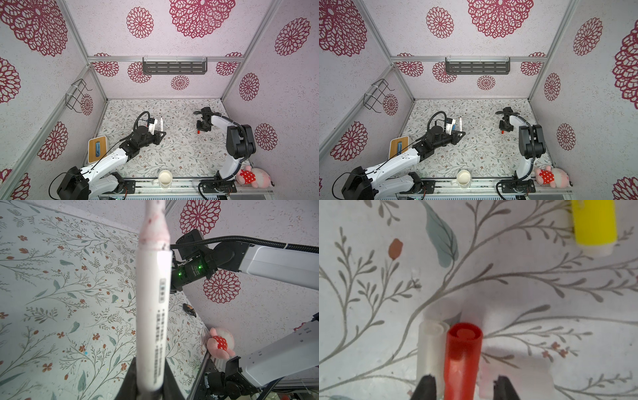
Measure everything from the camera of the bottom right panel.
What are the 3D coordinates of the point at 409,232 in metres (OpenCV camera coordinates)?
(-0.033, -0.031, 0.106)

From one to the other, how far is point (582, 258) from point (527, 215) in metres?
0.032

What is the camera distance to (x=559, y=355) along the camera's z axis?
0.419 feet

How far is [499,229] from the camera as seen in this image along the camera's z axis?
10.5 centimetres

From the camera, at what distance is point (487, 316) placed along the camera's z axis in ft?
0.397

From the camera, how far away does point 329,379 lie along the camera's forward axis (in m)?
0.138

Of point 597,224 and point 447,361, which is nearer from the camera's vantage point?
point 597,224

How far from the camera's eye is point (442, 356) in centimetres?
12.5

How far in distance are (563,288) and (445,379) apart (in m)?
0.071

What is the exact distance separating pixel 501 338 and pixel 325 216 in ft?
0.345

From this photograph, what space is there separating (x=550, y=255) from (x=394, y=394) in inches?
4.39

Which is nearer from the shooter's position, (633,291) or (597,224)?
(597,224)

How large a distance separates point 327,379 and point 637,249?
17.5 cm

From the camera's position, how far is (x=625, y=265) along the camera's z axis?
110 mm

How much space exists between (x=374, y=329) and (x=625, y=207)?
13.4 centimetres

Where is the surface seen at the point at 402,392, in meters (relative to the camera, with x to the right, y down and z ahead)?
(-0.043, 0.048, 0.139)

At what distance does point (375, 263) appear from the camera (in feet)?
0.369

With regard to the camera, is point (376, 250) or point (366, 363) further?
point (366, 363)

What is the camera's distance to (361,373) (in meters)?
0.136

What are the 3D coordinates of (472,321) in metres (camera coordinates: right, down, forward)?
(-0.004, 0.009, 0.122)

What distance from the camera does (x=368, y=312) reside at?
122mm
